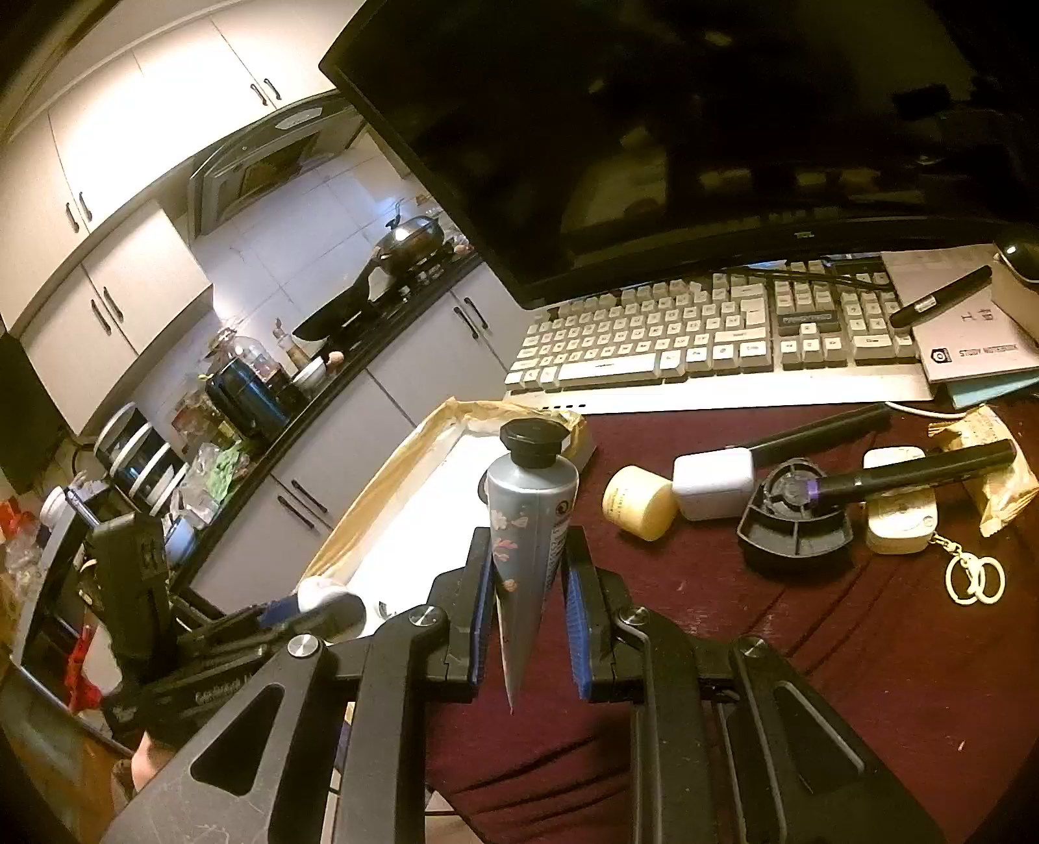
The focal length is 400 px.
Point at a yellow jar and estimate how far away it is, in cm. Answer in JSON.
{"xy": [639, 501], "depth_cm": 20.9}
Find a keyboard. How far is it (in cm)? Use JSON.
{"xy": [701, 331], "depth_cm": 29.9}
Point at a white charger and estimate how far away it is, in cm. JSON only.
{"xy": [714, 484], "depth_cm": 19.1}
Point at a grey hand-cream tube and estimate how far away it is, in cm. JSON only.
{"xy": [529, 519], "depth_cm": 9.2}
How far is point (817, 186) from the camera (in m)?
0.207
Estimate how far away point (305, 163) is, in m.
1.097
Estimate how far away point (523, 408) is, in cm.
33.8
